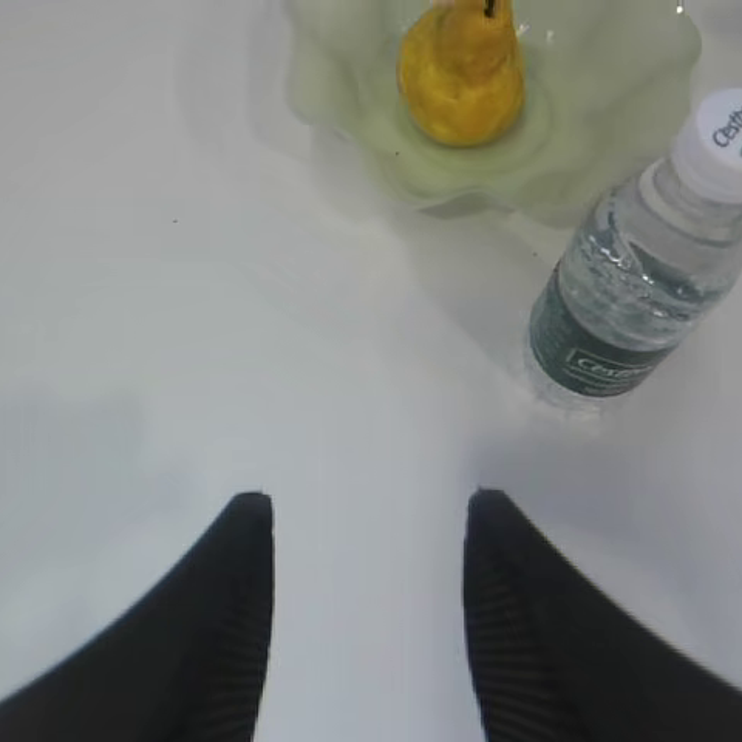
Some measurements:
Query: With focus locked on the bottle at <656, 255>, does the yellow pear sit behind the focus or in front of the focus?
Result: behind the focus
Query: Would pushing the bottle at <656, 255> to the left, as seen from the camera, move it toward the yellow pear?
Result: yes
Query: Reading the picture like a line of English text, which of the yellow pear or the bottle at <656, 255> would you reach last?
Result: the bottle
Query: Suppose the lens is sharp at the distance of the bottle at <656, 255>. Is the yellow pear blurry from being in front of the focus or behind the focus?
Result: behind the focus
